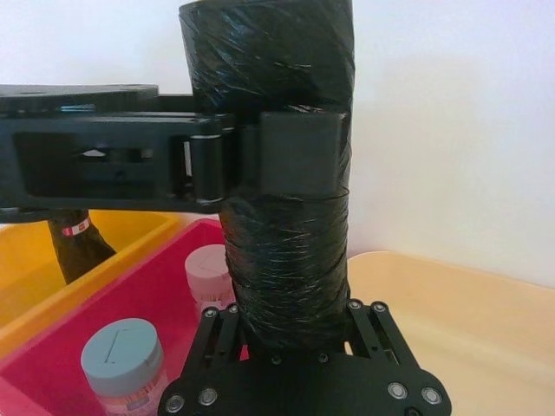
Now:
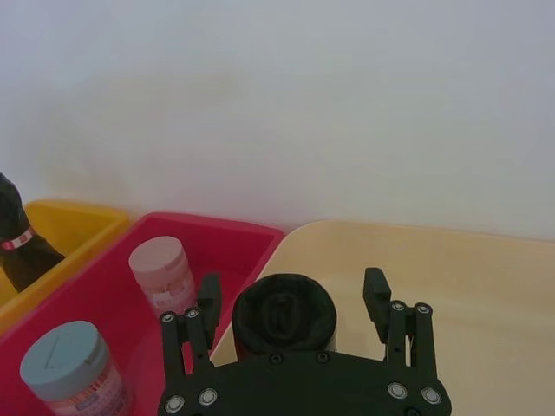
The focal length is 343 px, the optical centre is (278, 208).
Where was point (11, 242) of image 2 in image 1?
[71, 228]
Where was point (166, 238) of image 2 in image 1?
[220, 247]
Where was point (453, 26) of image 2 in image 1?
out of view
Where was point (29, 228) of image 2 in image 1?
[88, 217]
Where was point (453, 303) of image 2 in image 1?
[511, 356]
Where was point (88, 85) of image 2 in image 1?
[166, 88]
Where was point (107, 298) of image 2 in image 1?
[153, 298]
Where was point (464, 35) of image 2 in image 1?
out of view
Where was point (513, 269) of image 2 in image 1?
out of view
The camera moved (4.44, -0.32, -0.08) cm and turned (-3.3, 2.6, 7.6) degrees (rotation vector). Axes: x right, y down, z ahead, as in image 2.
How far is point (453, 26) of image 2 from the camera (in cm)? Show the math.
Same point in image 1: out of view, so can't triangulate
Depth ≈ 22.5 cm
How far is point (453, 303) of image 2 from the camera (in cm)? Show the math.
Same point in image 1: (511, 356)
Lens distortion: small
Corrected for the turn = (511, 356) rotated by (3.3, -2.6, -7.6) degrees = (500, 300)
Parallax in x = 500 - 453 = 47 px
Pixels from centre = 500 - 278 = 222 px
Depth = (focal length × move right - pixels from centre × move ahead) / parallax = (343 × 4.44 - 222 × (-0.08)) / 47 = (1522.92 - (-17.76)) / 47 = 1540.68 / 47 = 32.8 cm
